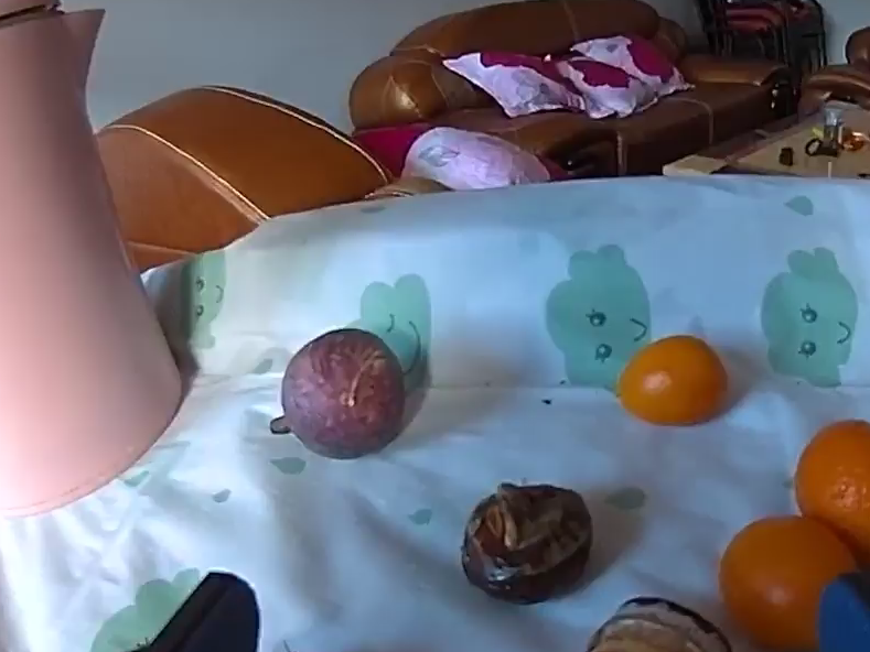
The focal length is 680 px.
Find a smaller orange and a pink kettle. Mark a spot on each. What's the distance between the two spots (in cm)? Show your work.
Smaller orange: at (674, 381), depth ≈ 24.8 cm
Pink kettle: at (43, 376), depth ≈ 22.8 cm
Gap across the image ≈ 25.8 cm
Depth gap = 24.8 − 22.8 = 2.0 cm
Straight-line distance = √(gap across the image² + depth gap²) = √(25.8² + 2.0²) = 25.9 cm
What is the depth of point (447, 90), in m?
2.276
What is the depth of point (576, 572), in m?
0.192
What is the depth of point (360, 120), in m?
2.418
